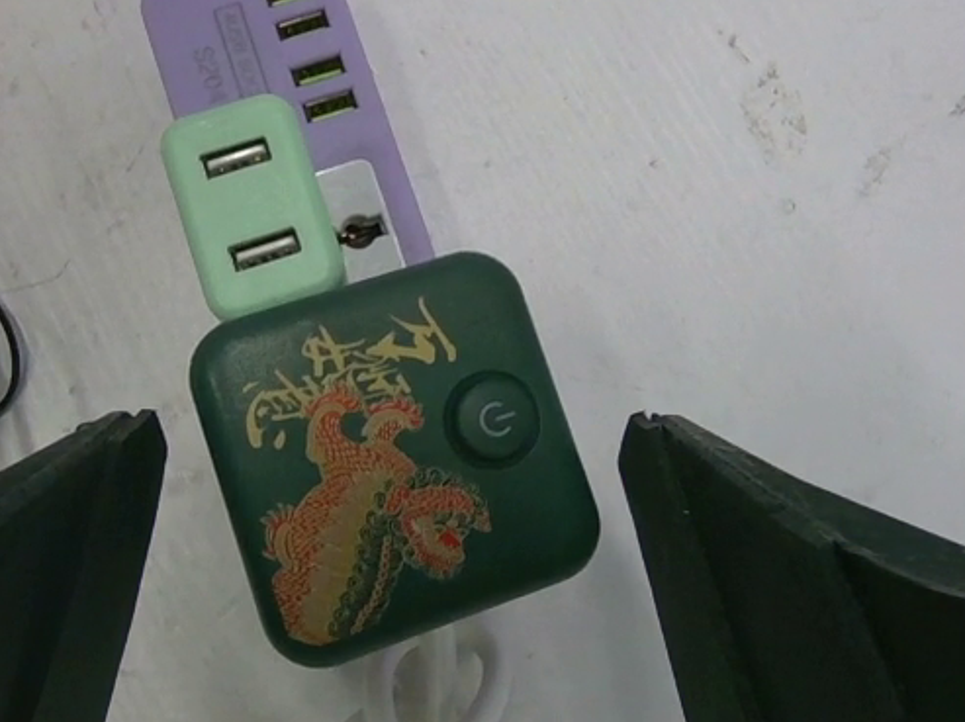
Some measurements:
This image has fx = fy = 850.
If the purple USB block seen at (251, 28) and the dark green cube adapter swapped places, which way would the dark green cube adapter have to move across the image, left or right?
left

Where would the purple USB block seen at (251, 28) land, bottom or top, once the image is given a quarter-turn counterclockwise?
bottom

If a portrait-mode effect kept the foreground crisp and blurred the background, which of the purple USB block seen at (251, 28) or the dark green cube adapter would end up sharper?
the dark green cube adapter

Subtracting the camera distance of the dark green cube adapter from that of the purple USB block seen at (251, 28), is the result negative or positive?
positive

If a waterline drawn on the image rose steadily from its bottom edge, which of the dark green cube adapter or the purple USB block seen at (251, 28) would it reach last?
the purple USB block

